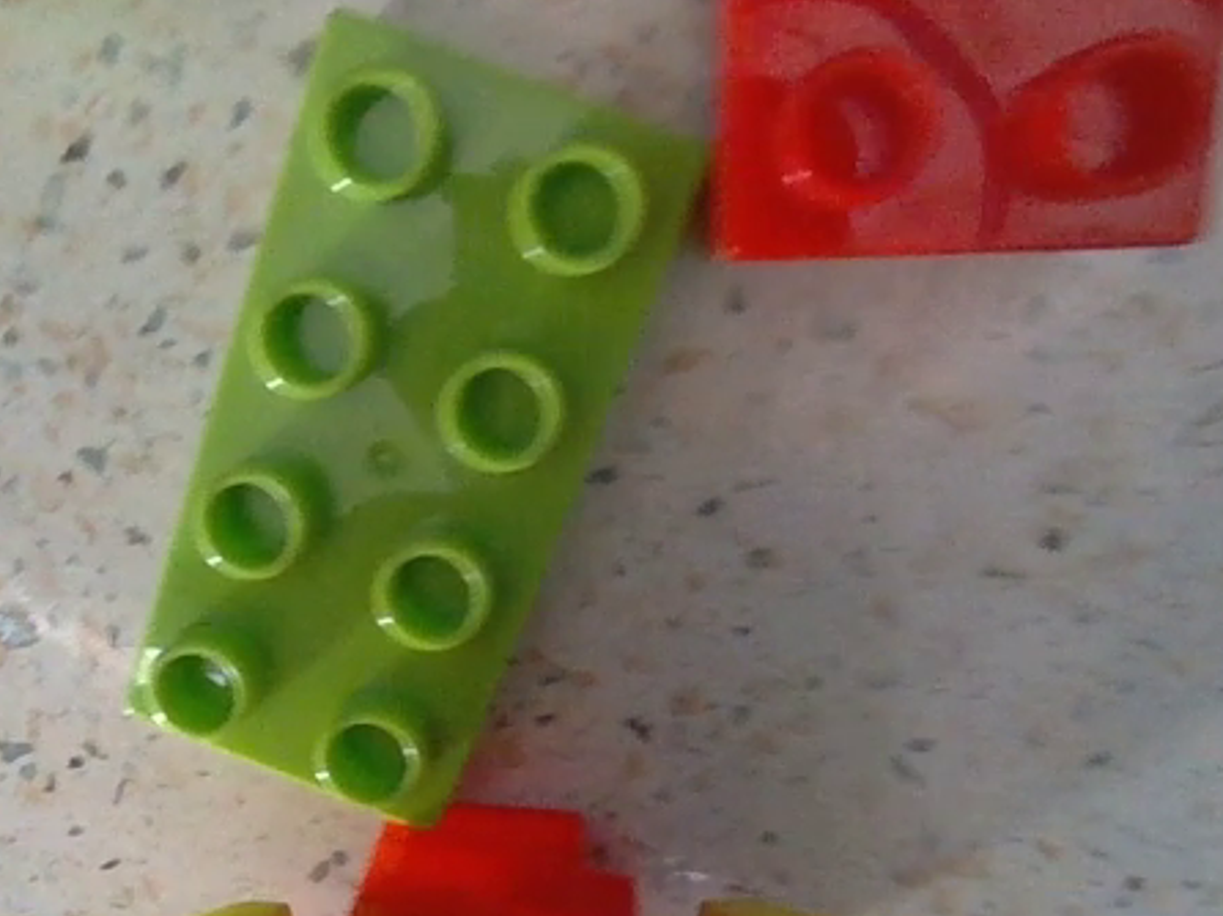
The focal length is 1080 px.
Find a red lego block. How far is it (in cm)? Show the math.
Location: (972, 67)
Opposite edges: (722, 74), (1221, 74)
Size in the image = 1221 - 722 = 499 px
True size: about 3.0 cm
Depth = focal length * true size / size in the image = 1080 * 3.0 / 499 = 6.5 cm
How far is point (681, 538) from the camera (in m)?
0.098
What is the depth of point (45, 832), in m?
0.115
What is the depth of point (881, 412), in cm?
9.3
